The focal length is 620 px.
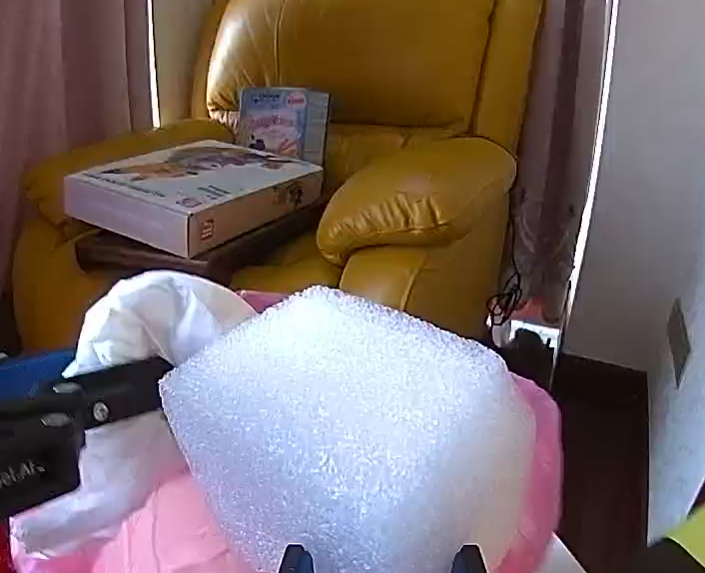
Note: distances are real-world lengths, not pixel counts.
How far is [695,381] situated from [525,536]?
2.960 ft

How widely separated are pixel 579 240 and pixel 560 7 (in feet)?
2.033

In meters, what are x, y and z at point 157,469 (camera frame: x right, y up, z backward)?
(-0.063, -0.056, -0.183)

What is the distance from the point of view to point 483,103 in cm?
130.5

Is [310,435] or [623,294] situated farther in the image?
[623,294]

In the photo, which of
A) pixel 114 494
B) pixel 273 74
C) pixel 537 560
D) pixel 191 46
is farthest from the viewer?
pixel 191 46

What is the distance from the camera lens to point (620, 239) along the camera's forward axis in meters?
1.373

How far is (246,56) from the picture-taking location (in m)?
1.435

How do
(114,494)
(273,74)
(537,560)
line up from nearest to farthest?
(114,494) → (537,560) → (273,74)

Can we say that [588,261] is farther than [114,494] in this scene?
Yes

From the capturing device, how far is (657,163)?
126.1cm

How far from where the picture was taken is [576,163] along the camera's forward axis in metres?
1.499

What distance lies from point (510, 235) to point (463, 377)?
1.576m

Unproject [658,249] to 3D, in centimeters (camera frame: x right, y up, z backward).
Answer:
(70.9, 11.4, -132.7)

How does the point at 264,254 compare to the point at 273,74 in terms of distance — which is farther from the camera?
the point at 273,74

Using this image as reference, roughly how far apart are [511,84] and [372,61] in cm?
30.8

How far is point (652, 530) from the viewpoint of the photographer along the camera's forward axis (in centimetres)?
95.8

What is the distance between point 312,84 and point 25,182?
665 millimetres

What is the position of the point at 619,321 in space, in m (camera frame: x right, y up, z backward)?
(0.665, -0.069, -1.446)

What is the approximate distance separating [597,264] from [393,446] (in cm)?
144.3

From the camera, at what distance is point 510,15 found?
1278 mm

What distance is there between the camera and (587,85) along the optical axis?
1404mm

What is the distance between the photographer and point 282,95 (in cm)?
123.2
